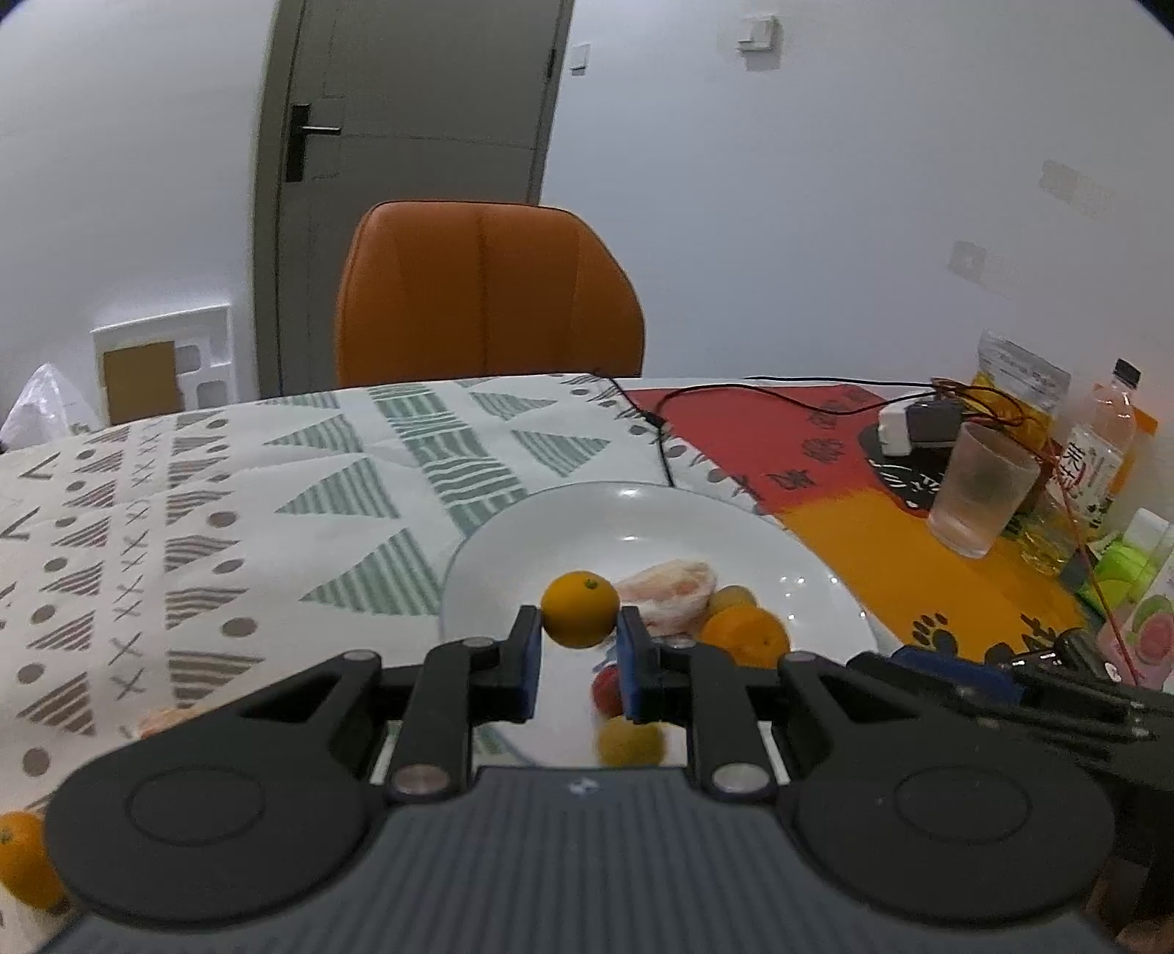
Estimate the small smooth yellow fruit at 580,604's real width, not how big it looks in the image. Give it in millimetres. 20
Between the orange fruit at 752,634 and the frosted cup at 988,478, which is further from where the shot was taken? frosted cup
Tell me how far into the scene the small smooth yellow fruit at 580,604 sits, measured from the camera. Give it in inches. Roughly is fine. 5
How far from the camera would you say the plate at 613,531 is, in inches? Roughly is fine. 12
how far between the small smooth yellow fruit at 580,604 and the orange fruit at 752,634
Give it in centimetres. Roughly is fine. 12
